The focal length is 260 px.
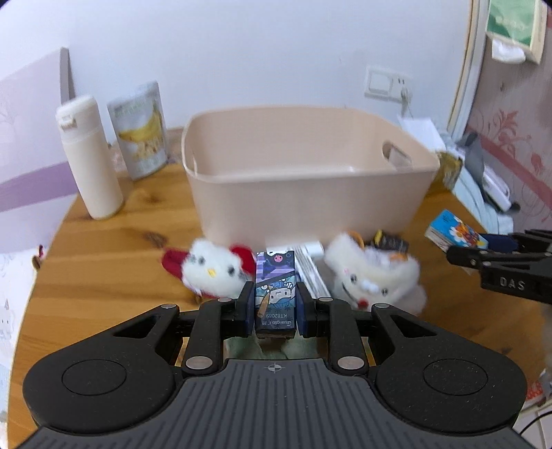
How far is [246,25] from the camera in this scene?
0.458 meters

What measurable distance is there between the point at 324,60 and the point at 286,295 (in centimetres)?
63.7

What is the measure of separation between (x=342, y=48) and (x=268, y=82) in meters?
0.218

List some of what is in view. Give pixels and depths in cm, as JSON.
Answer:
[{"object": "wooden table", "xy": [104, 276], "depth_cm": 25.5}, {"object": "white plush pouch", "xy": [372, 280], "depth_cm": 21.7}, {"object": "pack", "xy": [454, 235], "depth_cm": 20.8}, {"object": "small dark cartoon-printed box", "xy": [275, 293], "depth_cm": 13.3}, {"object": "red bow", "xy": [244, 257], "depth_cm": 23.9}, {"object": "beige bin", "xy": [307, 179], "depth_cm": 20.9}]

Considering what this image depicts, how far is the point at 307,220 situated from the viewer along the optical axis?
0.806 ft

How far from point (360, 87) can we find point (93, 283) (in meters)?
0.749

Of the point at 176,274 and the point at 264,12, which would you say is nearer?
the point at 176,274

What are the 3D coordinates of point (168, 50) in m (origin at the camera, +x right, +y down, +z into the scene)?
(-0.252, -0.408, 0.455)

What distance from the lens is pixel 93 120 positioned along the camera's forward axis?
24.6 centimetres

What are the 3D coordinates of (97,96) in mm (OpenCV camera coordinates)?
(-453, -325, 466)

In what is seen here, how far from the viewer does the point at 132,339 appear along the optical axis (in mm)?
65

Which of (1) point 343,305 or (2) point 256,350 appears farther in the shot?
(2) point 256,350

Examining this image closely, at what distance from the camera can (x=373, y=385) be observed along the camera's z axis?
0.051 m

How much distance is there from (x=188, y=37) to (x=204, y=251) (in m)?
0.521

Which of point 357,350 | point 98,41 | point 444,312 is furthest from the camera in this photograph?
point 98,41

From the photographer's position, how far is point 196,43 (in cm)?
46.2

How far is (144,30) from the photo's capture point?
1.311ft

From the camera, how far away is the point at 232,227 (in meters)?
0.237
